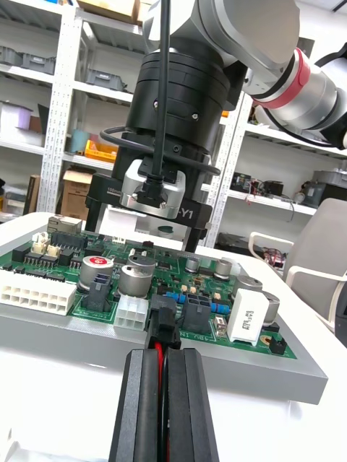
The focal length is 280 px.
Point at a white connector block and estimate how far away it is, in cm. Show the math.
Location: (24, 291)
Opposite edges: (32, 309), (38, 278)
Apparent span = √((38 − 32)² + (309 − 278)²) = 32 px
Actual span ≈ 1.6 cm
Distance = focal length × actual span ÷ apparent span = 280 × 1.6 ÷ 32 = 14.0 cm
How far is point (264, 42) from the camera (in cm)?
24.7
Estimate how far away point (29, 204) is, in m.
2.343
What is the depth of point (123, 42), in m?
2.408
